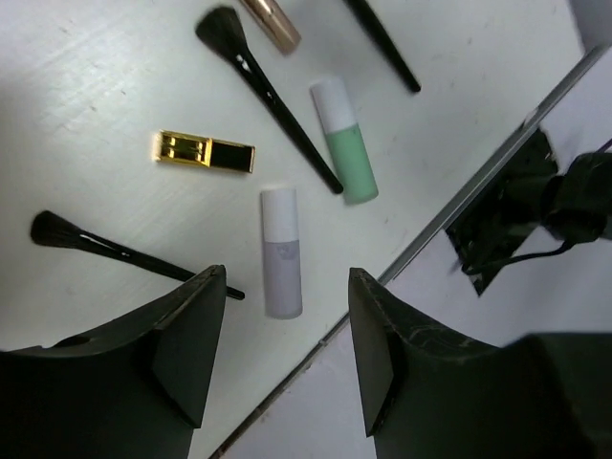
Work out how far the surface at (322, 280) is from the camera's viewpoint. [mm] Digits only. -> 383
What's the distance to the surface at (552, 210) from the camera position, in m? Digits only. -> 0.387
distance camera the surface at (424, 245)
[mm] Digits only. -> 432
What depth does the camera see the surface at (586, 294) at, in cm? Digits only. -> 60.8
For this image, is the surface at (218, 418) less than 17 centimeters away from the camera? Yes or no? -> No.
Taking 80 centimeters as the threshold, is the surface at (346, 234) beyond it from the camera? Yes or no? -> No.
